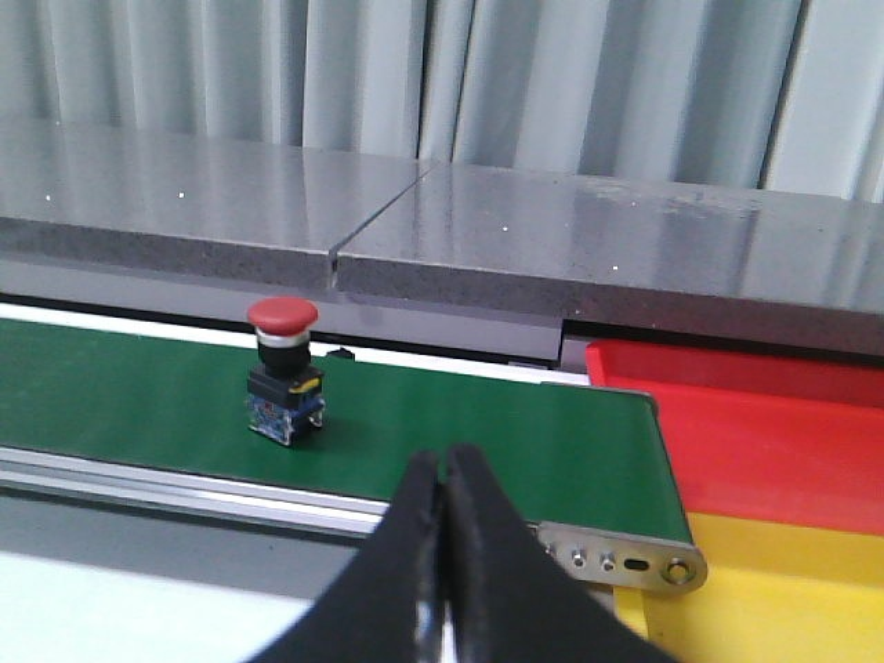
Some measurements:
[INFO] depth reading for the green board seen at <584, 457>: 15.3 in
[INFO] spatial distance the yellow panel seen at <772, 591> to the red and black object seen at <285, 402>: 11.7 in
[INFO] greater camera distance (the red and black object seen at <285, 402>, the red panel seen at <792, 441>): the red panel
